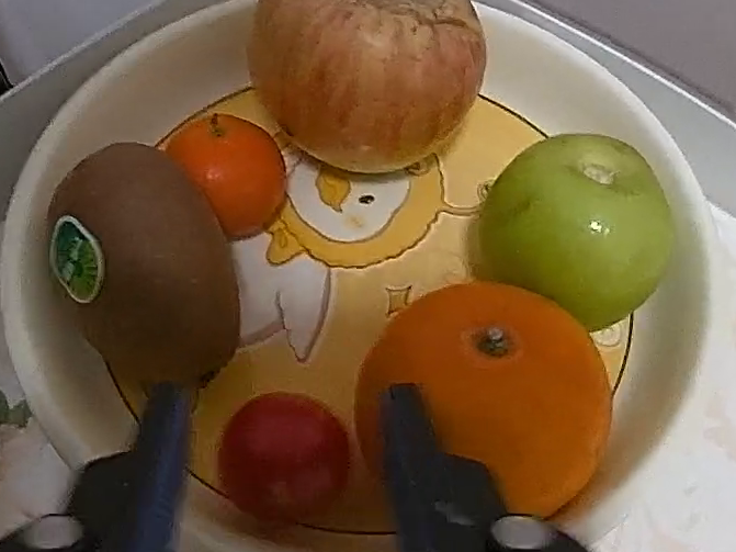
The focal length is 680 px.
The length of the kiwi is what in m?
~0.064 metres.
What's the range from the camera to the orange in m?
~0.123 metres.
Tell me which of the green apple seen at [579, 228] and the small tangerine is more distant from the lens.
The small tangerine.
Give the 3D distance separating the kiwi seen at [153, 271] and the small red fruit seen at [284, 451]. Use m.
~0.049 metres.
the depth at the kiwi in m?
~0.150 metres.
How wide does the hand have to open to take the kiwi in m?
~0.041 metres.
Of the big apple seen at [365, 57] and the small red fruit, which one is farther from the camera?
The big apple.
